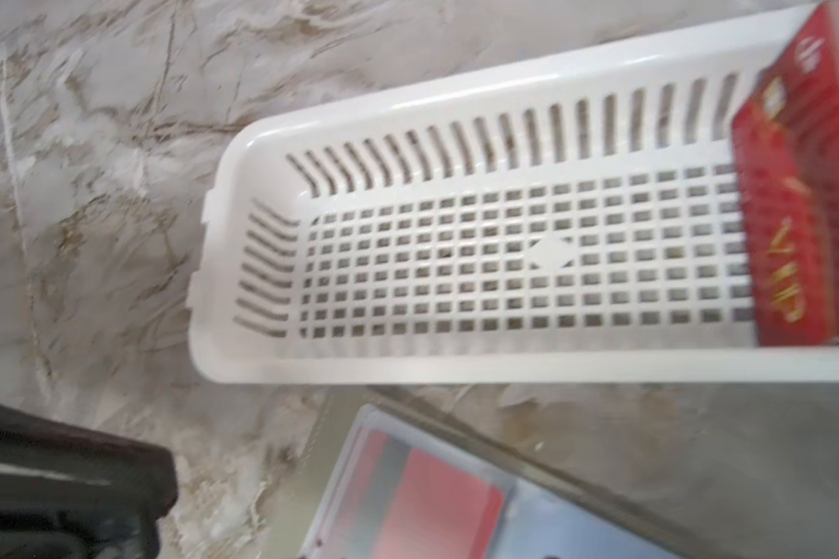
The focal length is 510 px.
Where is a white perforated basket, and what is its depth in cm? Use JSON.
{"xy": [488, 224], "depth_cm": 21.2}
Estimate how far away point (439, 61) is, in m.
0.25
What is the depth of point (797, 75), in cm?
14.9
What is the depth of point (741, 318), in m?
0.17
